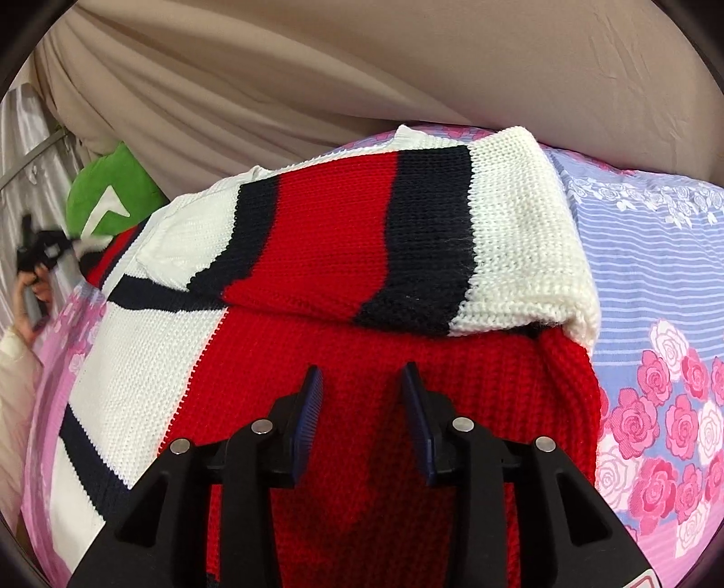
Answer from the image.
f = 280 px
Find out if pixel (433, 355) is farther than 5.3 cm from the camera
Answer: Yes.
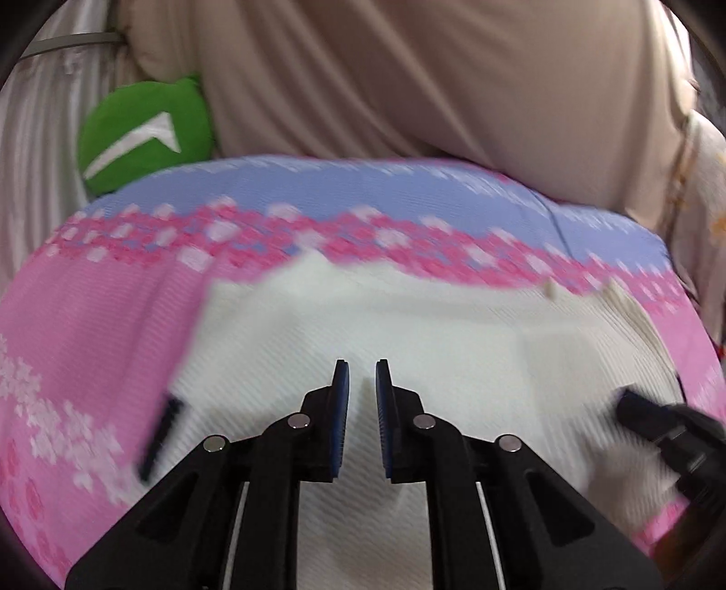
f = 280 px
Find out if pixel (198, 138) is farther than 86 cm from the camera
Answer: No.
